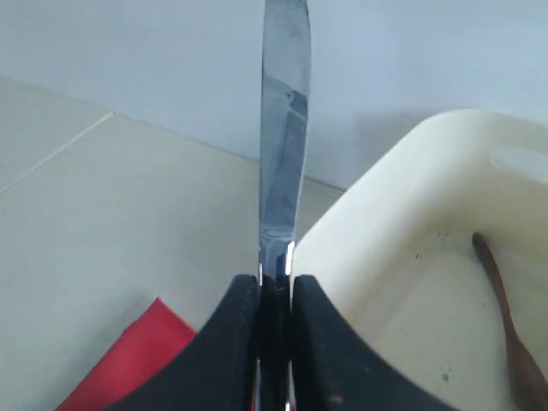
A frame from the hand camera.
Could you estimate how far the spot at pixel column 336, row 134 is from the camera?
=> 19.2 in.
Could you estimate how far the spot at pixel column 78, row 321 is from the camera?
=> 17.9 in.
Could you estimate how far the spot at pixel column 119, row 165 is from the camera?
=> 25.8 in.
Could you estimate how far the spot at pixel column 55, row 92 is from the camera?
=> 34.8 in.
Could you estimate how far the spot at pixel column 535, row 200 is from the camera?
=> 14.8 in.
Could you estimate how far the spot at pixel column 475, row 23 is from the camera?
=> 12.6 in.
